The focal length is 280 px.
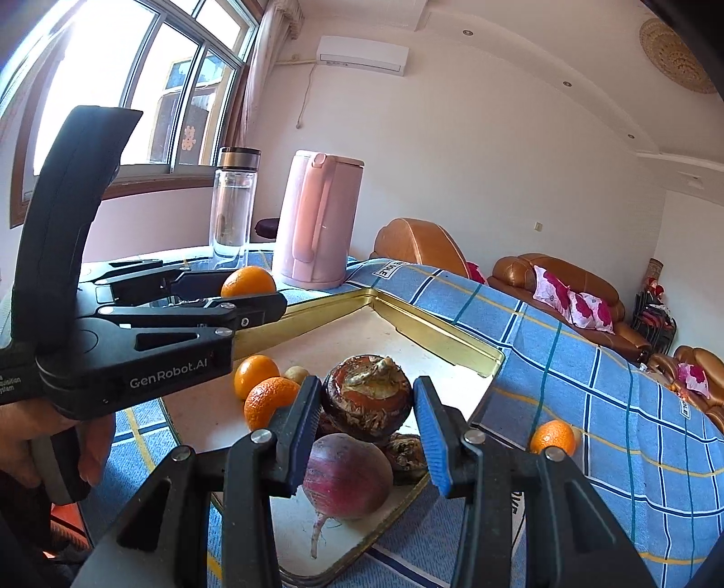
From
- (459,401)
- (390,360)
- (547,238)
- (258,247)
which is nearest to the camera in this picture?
(390,360)

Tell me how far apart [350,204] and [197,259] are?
28.1 cm

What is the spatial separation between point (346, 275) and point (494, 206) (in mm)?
2404

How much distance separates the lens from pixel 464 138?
2079mm

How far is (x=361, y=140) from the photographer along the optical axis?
2.115 metres

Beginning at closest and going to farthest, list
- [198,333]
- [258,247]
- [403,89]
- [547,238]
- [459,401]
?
1. [198,333]
2. [459,401]
3. [258,247]
4. [403,89]
5. [547,238]

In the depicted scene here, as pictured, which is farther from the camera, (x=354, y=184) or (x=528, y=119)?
(x=528, y=119)

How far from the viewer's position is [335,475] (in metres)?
0.117

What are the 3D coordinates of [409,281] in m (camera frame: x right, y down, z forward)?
(0.074, -0.050, 0.462)

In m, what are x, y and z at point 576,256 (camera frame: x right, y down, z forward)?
(2.428, -0.630, 2.471)

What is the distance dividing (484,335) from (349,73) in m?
2.619

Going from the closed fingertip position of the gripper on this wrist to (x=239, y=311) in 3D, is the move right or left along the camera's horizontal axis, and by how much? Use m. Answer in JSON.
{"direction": "left", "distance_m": 0.066}

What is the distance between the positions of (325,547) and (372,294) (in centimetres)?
29.9

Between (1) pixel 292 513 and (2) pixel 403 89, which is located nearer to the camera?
(1) pixel 292 513

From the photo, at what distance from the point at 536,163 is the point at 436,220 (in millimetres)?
1288

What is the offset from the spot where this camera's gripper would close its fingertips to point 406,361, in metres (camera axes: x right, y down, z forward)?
(0.044, 0.019, 0.175)

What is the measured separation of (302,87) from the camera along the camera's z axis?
1.854m

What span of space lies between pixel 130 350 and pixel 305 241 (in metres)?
0.327

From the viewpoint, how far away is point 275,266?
477mm

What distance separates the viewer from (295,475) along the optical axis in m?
0.067

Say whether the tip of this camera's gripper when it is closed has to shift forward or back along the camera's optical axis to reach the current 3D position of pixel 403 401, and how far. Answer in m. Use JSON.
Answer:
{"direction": "back", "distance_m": 0.018}

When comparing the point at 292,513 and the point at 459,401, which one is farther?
the point at 459,401

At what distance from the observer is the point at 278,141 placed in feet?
6.850

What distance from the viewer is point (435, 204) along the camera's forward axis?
2.359 metres

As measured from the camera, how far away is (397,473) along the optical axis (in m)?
0.147

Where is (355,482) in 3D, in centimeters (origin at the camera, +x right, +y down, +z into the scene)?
(-0.5, 8.3, 11.7)

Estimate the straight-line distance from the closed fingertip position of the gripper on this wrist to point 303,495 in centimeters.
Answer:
8.6
